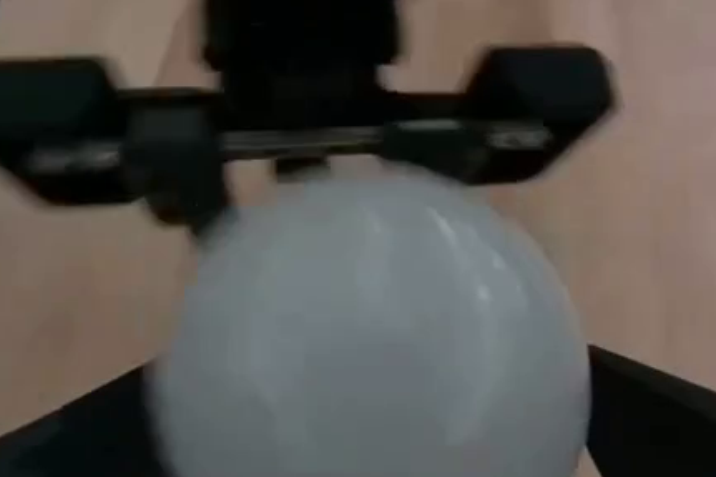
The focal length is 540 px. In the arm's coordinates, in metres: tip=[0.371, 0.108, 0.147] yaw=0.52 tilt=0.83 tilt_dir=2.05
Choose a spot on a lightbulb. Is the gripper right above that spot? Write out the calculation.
Lightbulb: pixel (369, 381)
Spot straight below the gripper: (387, 359)
Gap right in the image: about -0.007 m
Gap up in the image: about -0.012 m
Image right, in the arm's axes = (cos(yaw), sin(yaw)) = (cos(0.52), sin(0.52)) = (0.868, 0.497)
Image up, in the arm's axes = (-sin(yaw), cos(yaw)) = (-0.497, 0.868)
Move = gap right * image right + gap up * image up = -0.007 * (0.868, 0.497) + (-0.012) * (-0.497, 0.868) = (0.000, -0.014) m
Goal = tip + move = (0.371, 0.108) + (0.000, -0.014) = (0.371, 0.094) m
Distance to move = sqrt(0.000^2 + (-0.014)^2) = 0.014 m
Lined up (within 0.02 m)? 0.014 < 0.02, so yes
